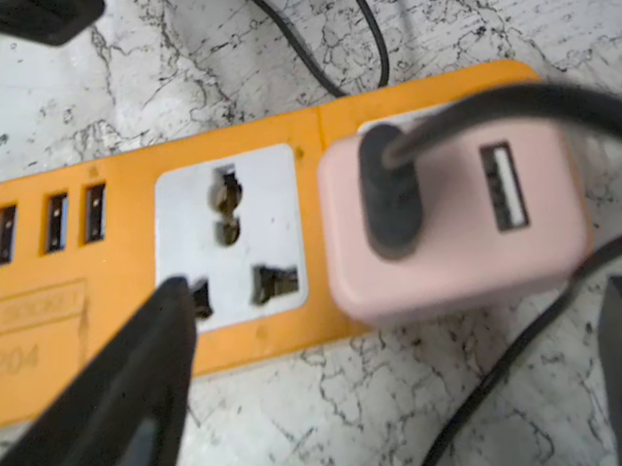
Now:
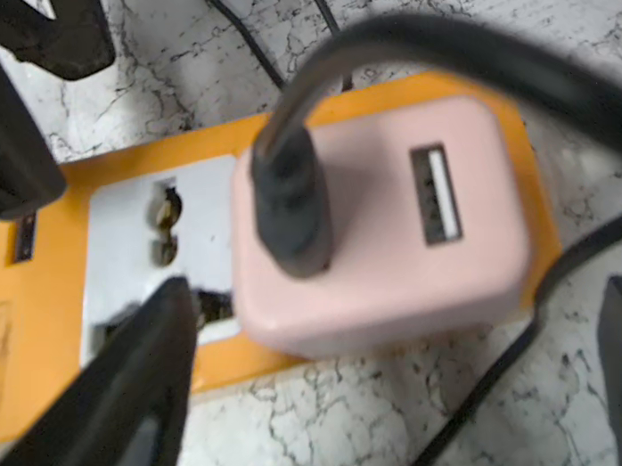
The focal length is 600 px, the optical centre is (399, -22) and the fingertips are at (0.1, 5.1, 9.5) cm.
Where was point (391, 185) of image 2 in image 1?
[465, 177]
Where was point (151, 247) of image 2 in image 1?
[216, 228]
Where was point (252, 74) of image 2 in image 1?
[290, 64]
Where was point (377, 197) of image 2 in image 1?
[455, 188]
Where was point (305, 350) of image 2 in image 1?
[379, 320]
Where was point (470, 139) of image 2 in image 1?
[533, 138]
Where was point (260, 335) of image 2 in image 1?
[349, 307]
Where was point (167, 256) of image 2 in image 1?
[231, 236]
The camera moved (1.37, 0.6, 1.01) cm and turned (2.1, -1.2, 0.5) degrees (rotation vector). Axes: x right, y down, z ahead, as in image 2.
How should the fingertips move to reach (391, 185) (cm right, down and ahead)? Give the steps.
In image 1: (465, 177)
Lens distortion: small
With the camera's turn undone = (465, 177) rotated by (-2.1, 1.2, -0.5) degrees = (481, 202)
Parallax in x = 481 − 391 = 90 px
Pixels from centre = 481 − 399 = 82 px
Depth = (focal length × move right − pixels from centre × move ahead) ÷ parallax = (600 × 1.37 − 82 × 1.01) ÷ 90 = (822 − 82.82) ÷ 90 = 739.18 ÷ 90 = 8.2 cm
Right of the camera = (x − centre x) × depth ÷ focal length = (391 − 399) × 8.2 ÷ 600 = -0.1 cm
Down from the camera = (y − centre y) × depth ÷ focal length = (185 − (-22)) × 8.2 ÷ 600 = 2.8 cm
Offset = (right, down, depth) − fingertips = (-0.1, 2.8, 8.2) − (0.1, 5.1, 9.5) = (-0.2, -2.3, -1.3) cm
Between the fingers? no
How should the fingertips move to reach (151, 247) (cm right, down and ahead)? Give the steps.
In image 1: (216, 228)
Lens distortion: small
With the camera's turn undone = (216, 228) rotated by (-2.1, 1.2, -0.5) degrees = (229, 254)
Parallax in x = 229 − 151 = 78 px
Pixels from centre = 229 − 399 = -170 px
Depth = (focal length × move right − pixels from centre × move ahead) ÷ parallax = (600 × 1.37 − (-170) × 1.01) ÷ 78 = (822 − (-171.7)) ÷ 78 = 993.7 ÷ 78 = 12.7 cm
Right of the camera ≈ -5.3 cm
Down from the camera ≈ 5.3 cm
Offset = (right, down, depth) − fingertips = (-5.3, 5.3, 12.7) − (0.1, 5.1, 9.5) = (-5.4, 0.2, 3.2) cm
Between the fingers? no
